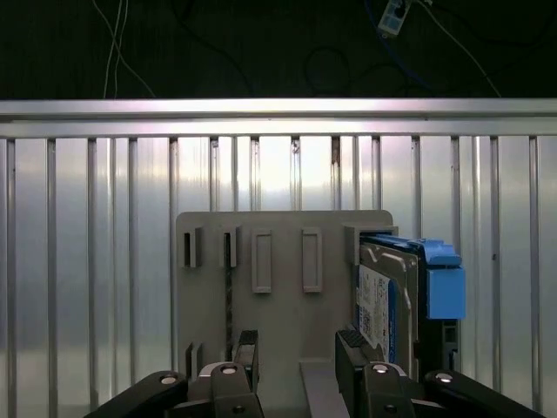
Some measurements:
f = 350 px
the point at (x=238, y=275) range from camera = 328 mm
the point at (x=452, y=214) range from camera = 342 mm
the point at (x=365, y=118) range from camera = 339 mm
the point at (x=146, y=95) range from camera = 1154 mm
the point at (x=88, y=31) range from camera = 1162 mm
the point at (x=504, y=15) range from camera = 1165 mm
